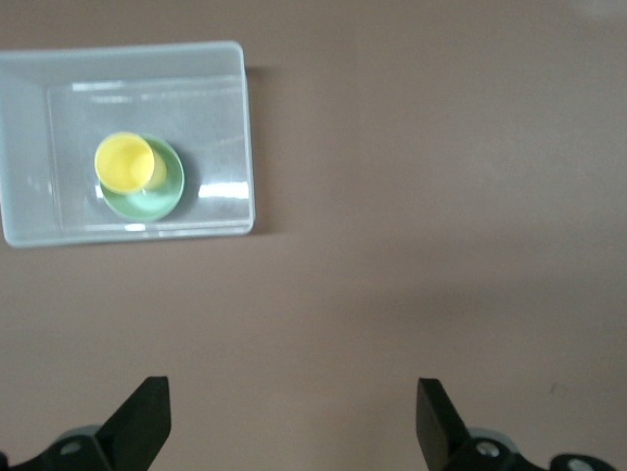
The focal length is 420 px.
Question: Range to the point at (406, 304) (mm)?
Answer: Relative to the camera, the point at (406, 304) sits at a depth of 651 mm.

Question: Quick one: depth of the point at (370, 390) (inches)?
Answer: Relative to the camera, the point at (370, 390) sits at a depth of 25.9 in.

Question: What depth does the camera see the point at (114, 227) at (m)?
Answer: Along the camera's viewing axis, the point at (114, 227) is 0.642 m out.

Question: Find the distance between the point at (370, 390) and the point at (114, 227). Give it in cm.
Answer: The actual distance between the point at (370, 390) and the point at (114, 227) is close to 47.0 cm.

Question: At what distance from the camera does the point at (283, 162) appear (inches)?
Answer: The point at (283, 162) sits 25.1 in from the camera.

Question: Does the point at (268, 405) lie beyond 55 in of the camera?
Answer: No

